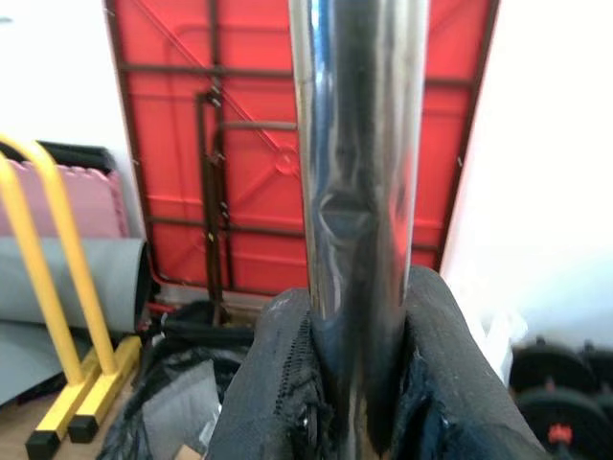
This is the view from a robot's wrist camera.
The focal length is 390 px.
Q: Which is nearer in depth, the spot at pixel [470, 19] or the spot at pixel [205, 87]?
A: The spot at pixel [470, 19].
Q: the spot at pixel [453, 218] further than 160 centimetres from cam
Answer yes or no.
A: No.
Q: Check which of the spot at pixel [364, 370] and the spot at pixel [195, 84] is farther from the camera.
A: The spot at pixel [195, 84].
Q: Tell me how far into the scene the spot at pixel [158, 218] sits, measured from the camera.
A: 114.2 centimetres.
